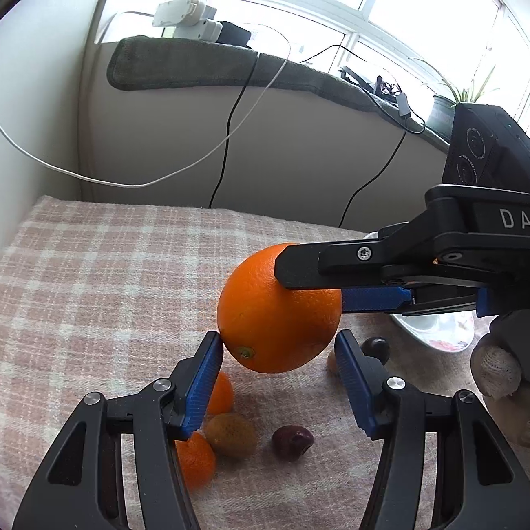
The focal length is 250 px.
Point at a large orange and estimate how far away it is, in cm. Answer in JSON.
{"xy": [272, 309], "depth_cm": 10.2}
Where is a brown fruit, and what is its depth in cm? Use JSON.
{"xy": [228, 436], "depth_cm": 11.0}
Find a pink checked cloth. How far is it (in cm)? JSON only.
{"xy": [100, 285], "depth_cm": 16.4}
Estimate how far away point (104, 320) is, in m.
0.148
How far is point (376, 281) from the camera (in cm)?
8.2
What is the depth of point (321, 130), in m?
0.355
